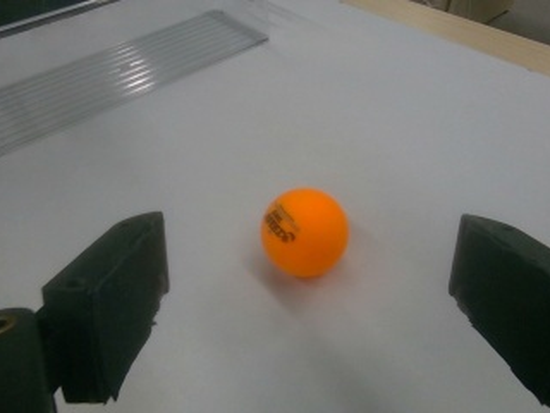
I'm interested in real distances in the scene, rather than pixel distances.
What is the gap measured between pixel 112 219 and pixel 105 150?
64mm

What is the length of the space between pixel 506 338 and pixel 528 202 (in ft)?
0.533

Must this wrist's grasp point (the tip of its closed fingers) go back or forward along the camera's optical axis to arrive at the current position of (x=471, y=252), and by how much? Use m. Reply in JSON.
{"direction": "back", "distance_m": 0.027}

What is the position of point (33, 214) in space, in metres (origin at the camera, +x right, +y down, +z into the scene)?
(-0.142, 0.005, 0.218)

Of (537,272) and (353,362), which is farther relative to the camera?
(353,362)

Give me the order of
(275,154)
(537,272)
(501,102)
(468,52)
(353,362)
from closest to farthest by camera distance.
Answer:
(537,272), (353,362), (275,154), (501,102), (468,52)

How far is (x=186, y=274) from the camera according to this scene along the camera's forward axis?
0.615ft

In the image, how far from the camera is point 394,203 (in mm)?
211

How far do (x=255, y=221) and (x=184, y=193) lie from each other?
1.91 inches

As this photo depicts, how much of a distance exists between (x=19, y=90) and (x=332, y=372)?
1.062 ft

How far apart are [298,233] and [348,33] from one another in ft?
0.869

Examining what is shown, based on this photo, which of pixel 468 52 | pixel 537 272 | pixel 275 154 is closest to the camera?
pixel 537 272

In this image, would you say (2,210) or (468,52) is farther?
(468,52)

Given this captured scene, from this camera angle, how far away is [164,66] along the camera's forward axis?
1.051 ft

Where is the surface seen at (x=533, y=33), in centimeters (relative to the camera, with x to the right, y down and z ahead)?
(120.1, -80.3, 172.3)

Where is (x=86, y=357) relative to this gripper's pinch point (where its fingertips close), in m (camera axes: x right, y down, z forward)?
(-0.038, 0.017, -0.054)

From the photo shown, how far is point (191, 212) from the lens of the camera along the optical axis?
0.214 m

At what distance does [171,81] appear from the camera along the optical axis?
0.305 metres

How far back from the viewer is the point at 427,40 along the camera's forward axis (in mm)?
332

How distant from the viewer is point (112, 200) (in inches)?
8.77

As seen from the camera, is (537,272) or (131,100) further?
(131,100)

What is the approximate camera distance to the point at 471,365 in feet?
0.503

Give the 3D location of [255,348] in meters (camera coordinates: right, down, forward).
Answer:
(-0.009, 0.062, 0.162)

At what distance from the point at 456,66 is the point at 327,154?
5.99 inches

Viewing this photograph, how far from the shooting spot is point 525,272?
0.072 meters

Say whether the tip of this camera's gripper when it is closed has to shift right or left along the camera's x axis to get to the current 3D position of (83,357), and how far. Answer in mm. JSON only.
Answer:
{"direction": "left", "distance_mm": 39}

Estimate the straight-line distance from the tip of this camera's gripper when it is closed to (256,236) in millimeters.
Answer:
91
